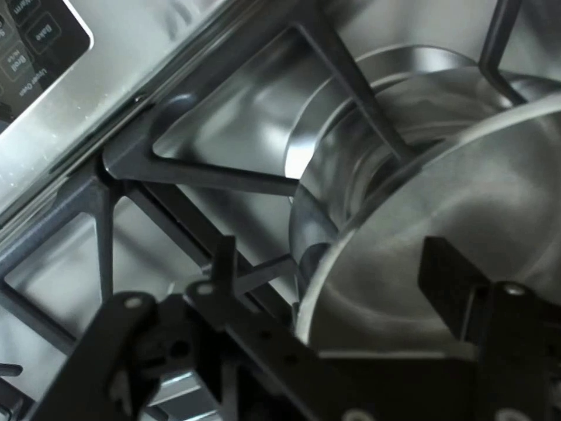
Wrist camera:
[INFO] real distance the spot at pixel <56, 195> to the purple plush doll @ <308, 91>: Can't see any purple plush doll.
